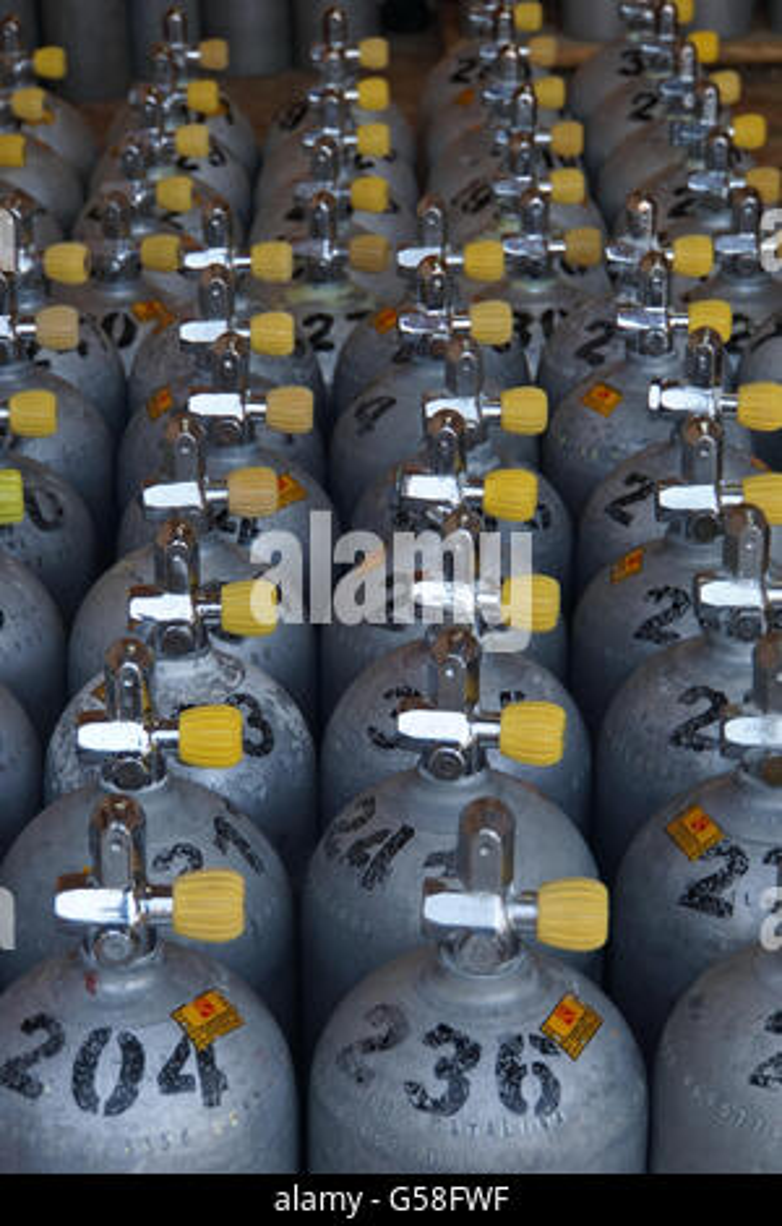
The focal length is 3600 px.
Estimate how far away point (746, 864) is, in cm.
206.8
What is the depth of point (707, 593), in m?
2.202
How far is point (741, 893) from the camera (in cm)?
206.8
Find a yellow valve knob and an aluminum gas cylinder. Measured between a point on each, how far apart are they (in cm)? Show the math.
Yellow valve knob: pixel (572, 914), depth ≈ 191.1 cm
Aluminum gas cylinder: pixel (486, 1031), depth ≈ 191.0 cm
Difference across the image ≈ 7.7 cm
Depth difference = 191.1 - 191.0 = 0.1 cm
Total distance = sqrt(difference across the image^2 + depth difference^2) = sqrt(7.7^2 + 0.1^2) = 7.7 cm
